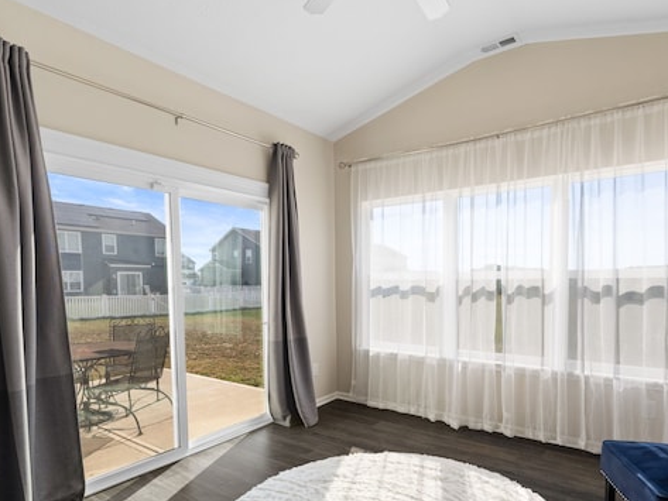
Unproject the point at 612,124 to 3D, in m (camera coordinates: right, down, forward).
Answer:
(2.00, -0.90, 2.49)

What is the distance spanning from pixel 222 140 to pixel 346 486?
2.69 m

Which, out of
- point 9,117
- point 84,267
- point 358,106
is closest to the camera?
point 9,117

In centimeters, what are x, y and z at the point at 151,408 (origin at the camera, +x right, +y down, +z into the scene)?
(-128, 113, 273)

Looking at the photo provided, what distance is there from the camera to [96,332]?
98.1 inches

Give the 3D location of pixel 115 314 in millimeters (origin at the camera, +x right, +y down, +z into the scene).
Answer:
(-1427, 425, 2571)

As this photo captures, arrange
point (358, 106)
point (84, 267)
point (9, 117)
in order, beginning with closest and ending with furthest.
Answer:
point (9, 117), point (84, 267), point (358, 106)

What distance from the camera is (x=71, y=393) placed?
7.22ft

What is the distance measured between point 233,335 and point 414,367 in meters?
1.68

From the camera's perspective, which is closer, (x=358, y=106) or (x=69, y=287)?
(x=69, y=287)

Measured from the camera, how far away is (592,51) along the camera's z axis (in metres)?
2.62

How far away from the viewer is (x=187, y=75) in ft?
9.45

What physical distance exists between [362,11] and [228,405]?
10.5 ft

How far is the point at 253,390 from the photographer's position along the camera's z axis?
3388 millimetres

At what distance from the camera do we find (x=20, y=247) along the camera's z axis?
2.05 m

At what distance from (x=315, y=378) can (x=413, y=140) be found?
259cm

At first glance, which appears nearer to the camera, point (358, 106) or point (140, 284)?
point (140, 284)

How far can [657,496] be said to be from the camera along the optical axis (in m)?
1.35

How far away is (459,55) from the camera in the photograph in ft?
10.3

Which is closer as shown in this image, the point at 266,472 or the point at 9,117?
the point at 9,117

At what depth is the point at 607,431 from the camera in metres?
2.46

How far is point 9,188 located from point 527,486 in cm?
337

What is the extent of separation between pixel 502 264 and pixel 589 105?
53.0 inches
